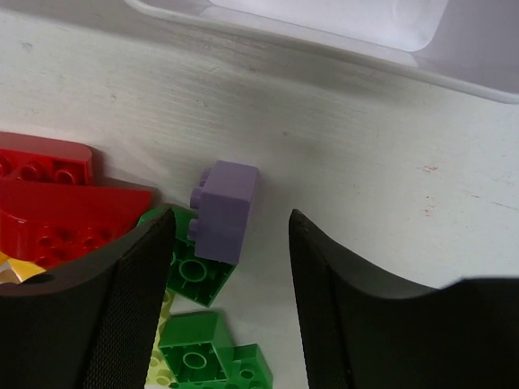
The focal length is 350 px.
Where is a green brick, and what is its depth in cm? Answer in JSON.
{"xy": [196, 344], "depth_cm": 19.0}
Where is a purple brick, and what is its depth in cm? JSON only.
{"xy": [222, 201], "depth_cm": 13.5}
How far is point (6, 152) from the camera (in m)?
0.149
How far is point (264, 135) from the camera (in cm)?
15.3
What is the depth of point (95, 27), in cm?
14.2
